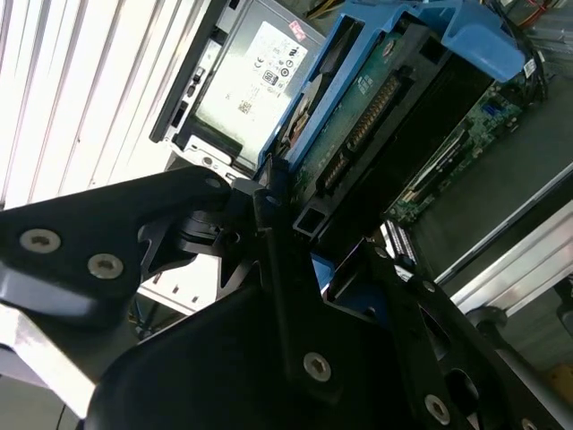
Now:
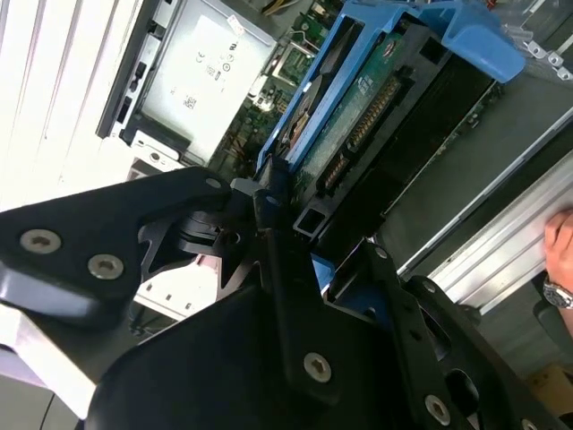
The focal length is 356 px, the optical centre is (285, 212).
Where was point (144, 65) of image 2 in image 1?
[203, 70]
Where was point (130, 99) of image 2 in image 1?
[186, 104]
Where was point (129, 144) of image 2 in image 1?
[182, 149]
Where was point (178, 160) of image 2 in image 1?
[230, 165]
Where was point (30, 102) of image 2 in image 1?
[65, 105]
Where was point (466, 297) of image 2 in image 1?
[493, 299]
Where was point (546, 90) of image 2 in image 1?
out of view
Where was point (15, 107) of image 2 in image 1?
[50, 110]
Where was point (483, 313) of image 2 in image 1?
[509, 314]
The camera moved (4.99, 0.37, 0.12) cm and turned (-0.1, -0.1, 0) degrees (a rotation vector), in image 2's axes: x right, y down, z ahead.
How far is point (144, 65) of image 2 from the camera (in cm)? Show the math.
Same point in image 1: (203, 70)
Lens distortion: small
Corrected for the turn = (203, 70) rotated by (0.1, 0.1, 0) degrees = (204, 69)
Parallax in x = 204 − 144 = 60 px
Pixels from centre = 204 − 285 = -81 px
Depth = (focal length × move right − pixels from centre × move ahead) / parallax = (356 × 4.99 − (-81) × 0.12) / 60 = (1776.44 − (-9.72)) / 60 = 1786.16 / 60 = 29.8 cm
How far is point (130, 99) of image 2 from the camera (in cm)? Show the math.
Same point in image 1: (186, 104)
Lens distortion: small
Corrected for the turn = (186, 104) rotated by (0.1, 0.1, 0) degrees = (187, 103)
Parallax in x = 187 − 130 = 57 px
Pixels from centre = 187 − 285 = -98 px
Depth = (focal length × move right − pixels from centre × move ahead) / parallax = (356 × 4.99 − (-98) × 0.12) / 57 = (1776.44 − (-11.76)) / 57 = 1788.2 / 57 = 31.4 cm
